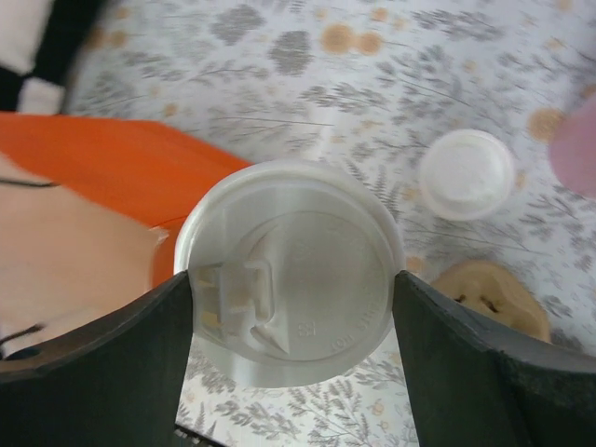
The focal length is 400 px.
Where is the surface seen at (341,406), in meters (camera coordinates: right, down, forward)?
(0.050, 0.212, 0.463)

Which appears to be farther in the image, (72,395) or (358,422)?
(358,422)

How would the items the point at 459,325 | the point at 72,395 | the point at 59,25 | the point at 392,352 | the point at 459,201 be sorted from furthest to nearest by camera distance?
the point at 59,25
the point at 392,352
the point at 459,201
the point at 459,325
the point at 72,395

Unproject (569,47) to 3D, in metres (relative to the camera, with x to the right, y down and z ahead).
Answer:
(0.297, -0.193, 0.440)

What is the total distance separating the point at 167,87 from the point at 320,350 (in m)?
0.505

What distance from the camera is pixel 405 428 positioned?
0.445 meters

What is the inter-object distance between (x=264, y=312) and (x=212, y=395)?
1.354ft

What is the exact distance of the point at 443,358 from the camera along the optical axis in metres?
0.094

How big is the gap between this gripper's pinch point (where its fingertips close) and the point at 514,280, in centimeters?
29.7

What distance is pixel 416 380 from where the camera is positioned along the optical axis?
0.116 metres

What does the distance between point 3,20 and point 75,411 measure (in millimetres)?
593

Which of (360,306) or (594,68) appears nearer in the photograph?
(360,306)

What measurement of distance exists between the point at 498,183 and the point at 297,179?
13.34 inches

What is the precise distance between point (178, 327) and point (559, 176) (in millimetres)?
443

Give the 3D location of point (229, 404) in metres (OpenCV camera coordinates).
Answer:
(-0.085, 0.225, 0.494)

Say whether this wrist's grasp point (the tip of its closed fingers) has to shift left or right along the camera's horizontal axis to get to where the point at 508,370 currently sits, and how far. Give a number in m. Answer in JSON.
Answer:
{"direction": "right", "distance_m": 0.036}

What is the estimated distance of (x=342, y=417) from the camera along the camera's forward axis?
0.461 metres

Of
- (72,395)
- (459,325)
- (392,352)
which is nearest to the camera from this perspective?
(72,395)

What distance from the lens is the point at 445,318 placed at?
0.096m

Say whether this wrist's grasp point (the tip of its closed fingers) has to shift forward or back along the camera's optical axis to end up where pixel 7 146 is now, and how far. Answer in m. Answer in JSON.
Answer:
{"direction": "forward", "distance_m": 0.171}

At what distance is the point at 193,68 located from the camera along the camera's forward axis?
0.547 metres

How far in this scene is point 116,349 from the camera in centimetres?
8.1

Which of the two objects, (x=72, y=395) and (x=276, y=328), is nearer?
(x=72, y=395)

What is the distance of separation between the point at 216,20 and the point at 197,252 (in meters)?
0.503

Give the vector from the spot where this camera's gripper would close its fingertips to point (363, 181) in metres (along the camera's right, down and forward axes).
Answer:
(0.079, -0.070, 0.330)

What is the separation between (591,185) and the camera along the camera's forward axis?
0.390m

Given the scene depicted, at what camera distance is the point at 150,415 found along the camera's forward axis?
0.323 feet
